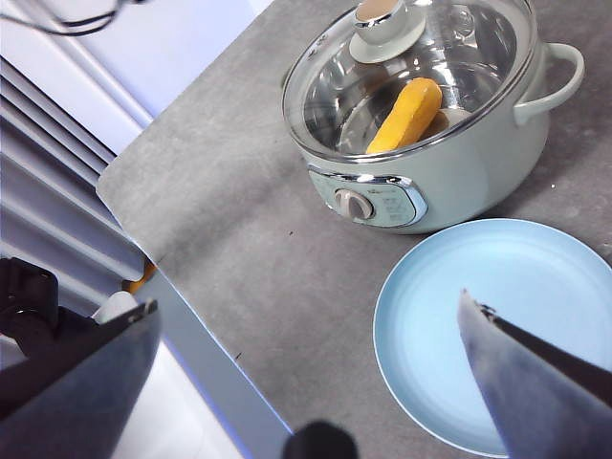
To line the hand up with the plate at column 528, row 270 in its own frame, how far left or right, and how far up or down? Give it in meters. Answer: 0.191 m right, then 0.101 m down
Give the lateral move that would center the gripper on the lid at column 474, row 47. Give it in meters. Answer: 0.172 m right
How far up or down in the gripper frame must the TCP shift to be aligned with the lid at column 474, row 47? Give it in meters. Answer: 0.085 m up
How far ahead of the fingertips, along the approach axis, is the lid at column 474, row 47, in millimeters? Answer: ~382 mm
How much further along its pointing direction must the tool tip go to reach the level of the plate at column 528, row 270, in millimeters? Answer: ~229 mm
